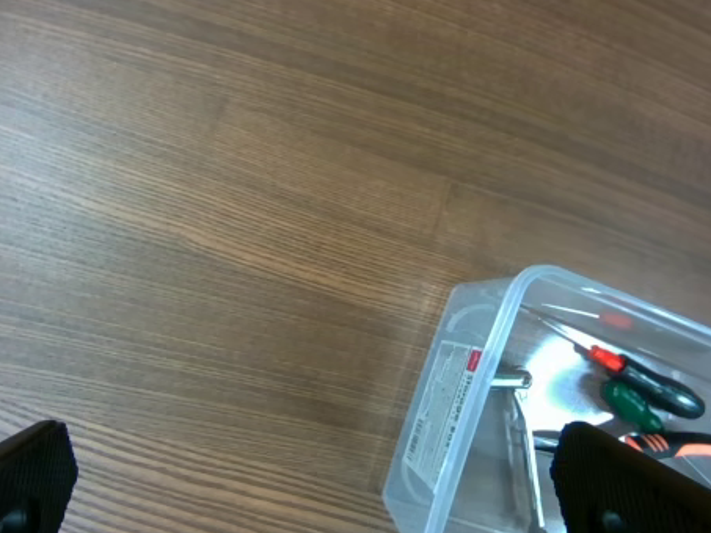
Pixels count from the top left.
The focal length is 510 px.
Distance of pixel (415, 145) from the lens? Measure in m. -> Maybe 0.357 metres.
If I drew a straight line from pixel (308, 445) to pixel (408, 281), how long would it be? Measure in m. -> Estimated: 0.129 metres.
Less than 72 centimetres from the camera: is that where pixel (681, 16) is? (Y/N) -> Y
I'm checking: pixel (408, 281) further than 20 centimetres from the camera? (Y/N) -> Y
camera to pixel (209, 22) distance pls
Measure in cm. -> Roughly 32.4 centimetres from the viewpoint.
